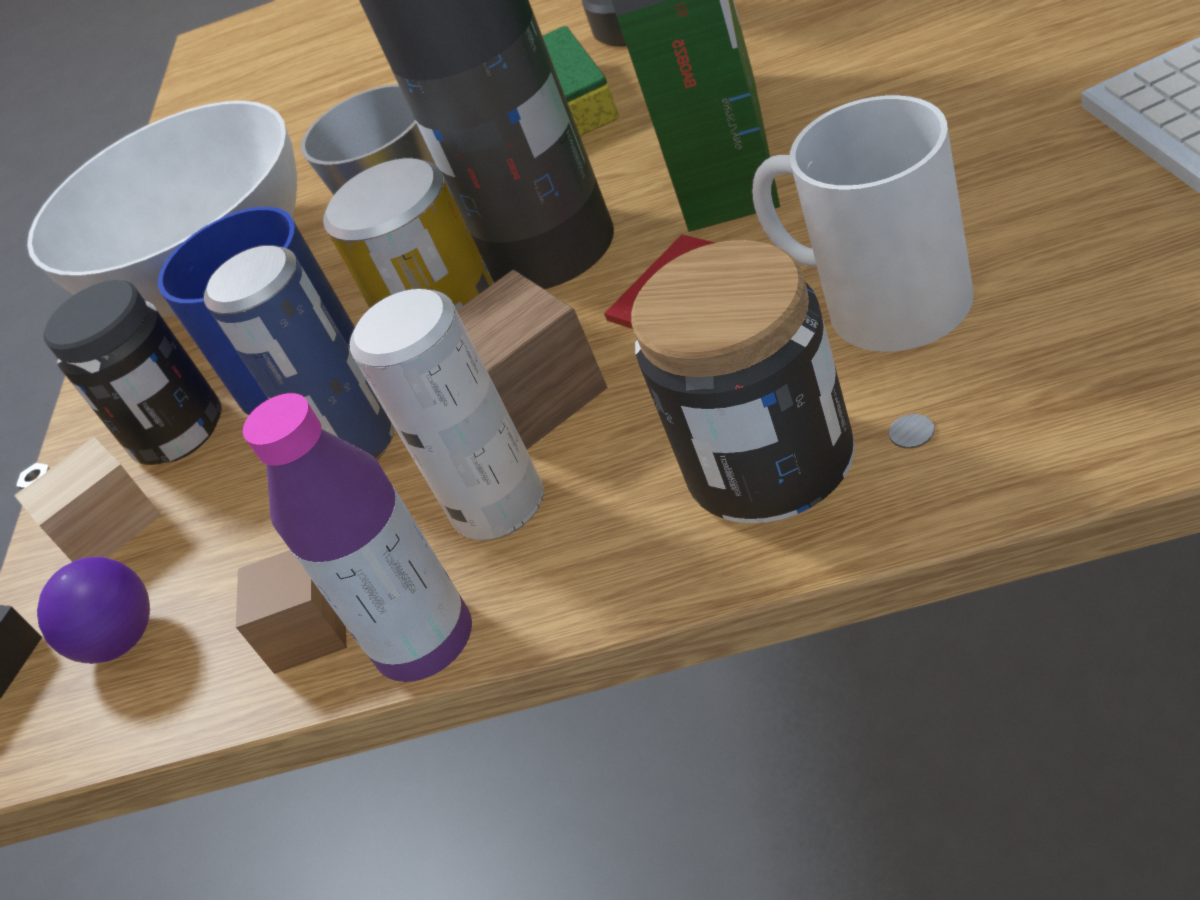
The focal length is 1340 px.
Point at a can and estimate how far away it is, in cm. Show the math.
Location: (405, 234)
Edges: (348, 269), (461, 216)
Size in pixels = sqrt((461 - 348)^2 + (269 - 216)^2) = 125 px
Physical size ≈ 7.1 cm
Depth = focal length * physical size / size in pixels = 1340 * 7.1 / 125 = 76.1 cm
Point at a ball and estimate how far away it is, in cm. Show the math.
Location: (93, 610)
Edges: (93, 557), (93, 663)
Size in pixels = 663 - 557 = 106 px
Physical size ≈ 5.5 cm
Depth = focal length * physical size / size in pixels = 1340 * 5.5 / 106 = 69.5 cm
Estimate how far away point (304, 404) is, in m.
0.565
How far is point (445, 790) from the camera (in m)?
1.432
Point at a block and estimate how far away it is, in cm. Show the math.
Location: (88, 503)
Edges: (55, 465), (120, 546)
Size in pixels = sqrt((120 - 55)^2 + (546 - 465)^2) = 104 px
Physical size ≈ 6.1 cm
Depth = focal length * physical size / size in pixels = 1340 * 6.1 / 104 = 78.6 cm
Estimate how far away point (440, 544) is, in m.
0.711
